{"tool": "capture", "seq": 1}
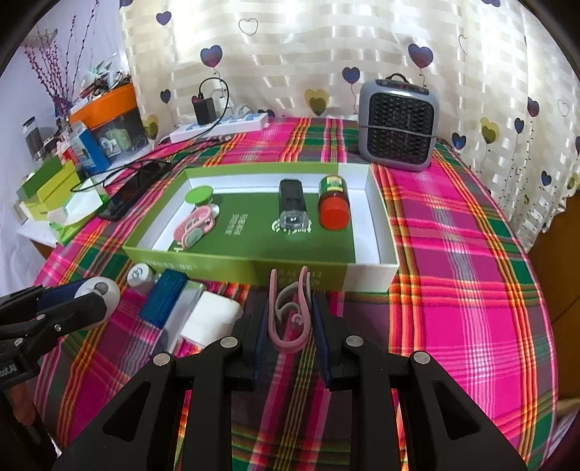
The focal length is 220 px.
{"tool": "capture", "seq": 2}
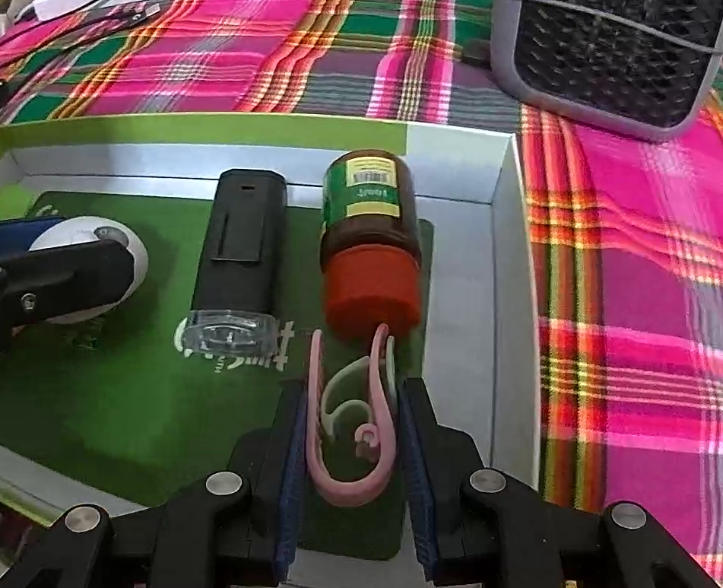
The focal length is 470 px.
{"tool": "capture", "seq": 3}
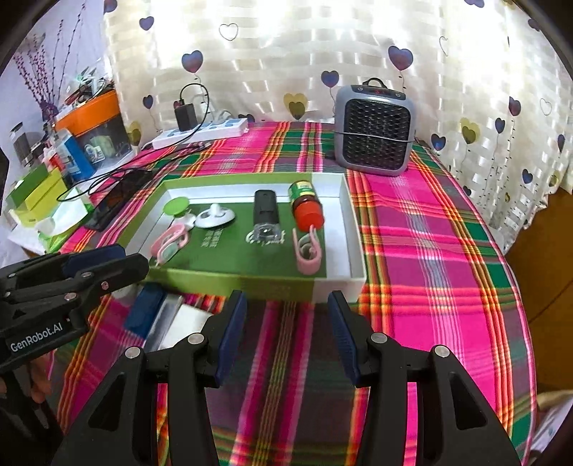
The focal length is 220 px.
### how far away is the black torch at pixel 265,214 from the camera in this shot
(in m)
0.216 m

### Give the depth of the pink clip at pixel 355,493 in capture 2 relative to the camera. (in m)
0.099 m

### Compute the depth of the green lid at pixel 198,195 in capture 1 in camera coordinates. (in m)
0.223 m

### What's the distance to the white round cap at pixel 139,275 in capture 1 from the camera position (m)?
0.170 m

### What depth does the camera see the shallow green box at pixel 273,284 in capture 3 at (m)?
0.155 m

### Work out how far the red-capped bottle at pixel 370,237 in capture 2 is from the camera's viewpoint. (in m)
0.128 m

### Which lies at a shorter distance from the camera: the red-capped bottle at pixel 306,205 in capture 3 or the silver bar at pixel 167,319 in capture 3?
the silver bar

